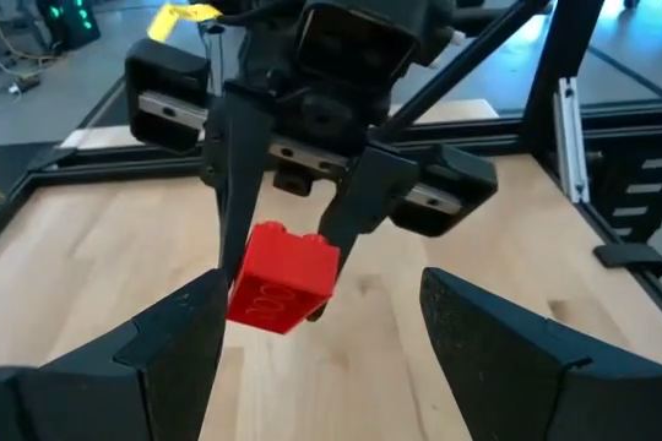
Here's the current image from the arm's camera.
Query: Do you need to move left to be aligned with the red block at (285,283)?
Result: Yep.
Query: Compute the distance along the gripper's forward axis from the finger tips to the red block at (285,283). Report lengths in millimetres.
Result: Approx. 21 millimetres.
